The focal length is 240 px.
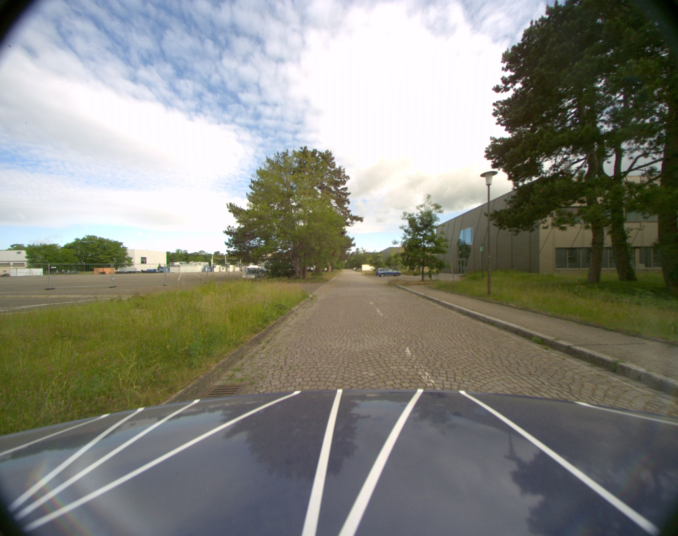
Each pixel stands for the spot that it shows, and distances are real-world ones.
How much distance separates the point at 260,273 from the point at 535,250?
97.6ft

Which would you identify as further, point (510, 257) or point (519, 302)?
point (510, 257)

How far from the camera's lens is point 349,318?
25.6 ft

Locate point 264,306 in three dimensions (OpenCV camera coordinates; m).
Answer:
(-2.39, 1.14, 7.52)

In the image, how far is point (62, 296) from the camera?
48.4 feet

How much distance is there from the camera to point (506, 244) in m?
28.6

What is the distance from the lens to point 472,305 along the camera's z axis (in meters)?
9.69

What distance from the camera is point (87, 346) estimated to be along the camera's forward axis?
4348mm

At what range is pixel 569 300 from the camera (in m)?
8.52

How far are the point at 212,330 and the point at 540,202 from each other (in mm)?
13930

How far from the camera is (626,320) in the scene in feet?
18.4

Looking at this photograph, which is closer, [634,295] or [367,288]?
[634,295]

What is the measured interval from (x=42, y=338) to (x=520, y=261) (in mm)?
33816

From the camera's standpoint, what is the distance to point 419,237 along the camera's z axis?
75.0ft

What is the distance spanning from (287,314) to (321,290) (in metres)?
9.37

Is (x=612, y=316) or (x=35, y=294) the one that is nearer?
(x=612, y=316)

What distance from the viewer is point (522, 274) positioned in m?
22.3

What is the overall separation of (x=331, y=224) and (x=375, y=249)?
31.3m

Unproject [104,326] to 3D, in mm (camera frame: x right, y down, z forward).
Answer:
(-5339, 1258, 5381)

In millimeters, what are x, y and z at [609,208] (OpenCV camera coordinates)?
(10150, -2347, 8969)

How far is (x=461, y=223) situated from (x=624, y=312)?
1437 inches

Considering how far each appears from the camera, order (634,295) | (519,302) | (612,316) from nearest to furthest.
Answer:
(612,316) → (519,302) → (634,295)

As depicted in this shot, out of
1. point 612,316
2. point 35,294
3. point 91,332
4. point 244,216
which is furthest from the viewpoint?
point 244,216
